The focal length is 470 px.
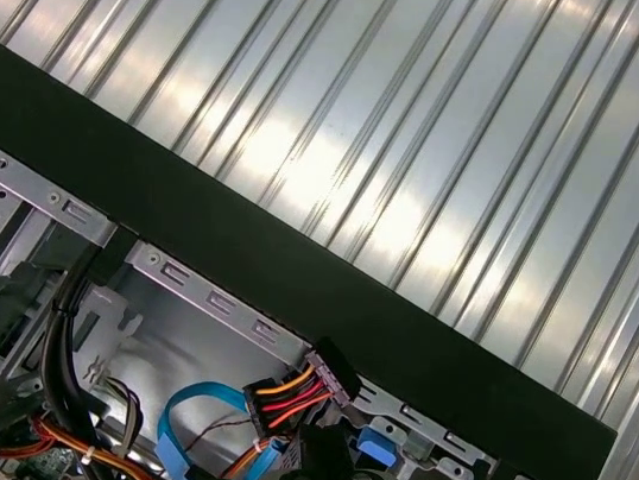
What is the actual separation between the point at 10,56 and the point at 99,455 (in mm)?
197

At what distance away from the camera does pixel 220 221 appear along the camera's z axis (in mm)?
190

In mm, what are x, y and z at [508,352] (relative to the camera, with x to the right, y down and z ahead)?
(154, 92, 386)

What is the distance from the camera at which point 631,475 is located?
0.383 m

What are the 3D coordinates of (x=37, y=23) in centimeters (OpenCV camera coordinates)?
(-22.7, -17.4, 36.9)

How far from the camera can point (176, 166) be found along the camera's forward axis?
0.623 feet

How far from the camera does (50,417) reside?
256mm

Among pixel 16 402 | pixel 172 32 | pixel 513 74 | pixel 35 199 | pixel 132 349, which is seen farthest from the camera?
pixel 513 74

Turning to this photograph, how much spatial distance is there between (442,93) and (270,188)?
16.6 cm

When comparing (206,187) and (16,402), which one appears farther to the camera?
(16,402)

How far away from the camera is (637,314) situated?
40.1cm

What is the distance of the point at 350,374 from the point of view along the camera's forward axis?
7.13 inches

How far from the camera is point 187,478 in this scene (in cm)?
14.9

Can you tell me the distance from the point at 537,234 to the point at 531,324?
0.246 ft

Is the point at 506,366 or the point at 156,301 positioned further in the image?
the point at 156,301

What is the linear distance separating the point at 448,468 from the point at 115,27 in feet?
1.274

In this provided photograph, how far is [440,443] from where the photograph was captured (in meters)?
0.196

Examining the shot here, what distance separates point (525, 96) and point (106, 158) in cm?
35.5

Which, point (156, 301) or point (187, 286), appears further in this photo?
point (156, 301)

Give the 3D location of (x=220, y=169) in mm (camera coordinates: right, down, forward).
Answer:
(-80, -56, 374)

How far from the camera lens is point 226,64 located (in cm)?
38.2

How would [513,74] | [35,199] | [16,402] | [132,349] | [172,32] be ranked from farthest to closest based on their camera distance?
[513,74] → [172,32] → [132,349] → [16,402] → [35,199]

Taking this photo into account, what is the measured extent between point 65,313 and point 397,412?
6.17 inches
